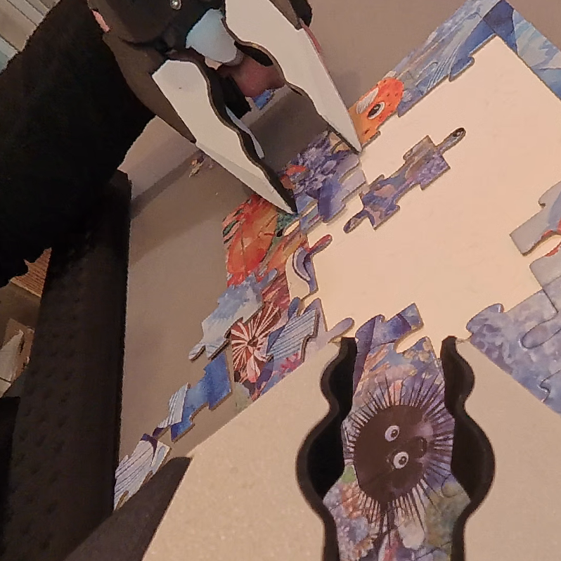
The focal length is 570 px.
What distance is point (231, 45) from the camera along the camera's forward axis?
37.4cm

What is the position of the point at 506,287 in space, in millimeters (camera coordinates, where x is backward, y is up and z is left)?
(-208, -4, -87)

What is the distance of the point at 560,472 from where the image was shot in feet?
0.259

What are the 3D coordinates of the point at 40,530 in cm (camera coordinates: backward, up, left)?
(-32.4, -14.2, 12.9)

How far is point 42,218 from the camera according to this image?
1.785 feet

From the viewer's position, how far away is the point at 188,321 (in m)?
0.382

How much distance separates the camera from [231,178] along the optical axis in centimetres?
46.0

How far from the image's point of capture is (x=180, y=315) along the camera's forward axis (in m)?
0.395

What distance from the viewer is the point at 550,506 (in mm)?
73

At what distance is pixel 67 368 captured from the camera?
425 millimetres

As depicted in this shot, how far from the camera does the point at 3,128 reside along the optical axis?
20.04 inches

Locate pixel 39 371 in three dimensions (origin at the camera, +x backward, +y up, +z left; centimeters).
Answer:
(-46.1, -7.6, 17.2)
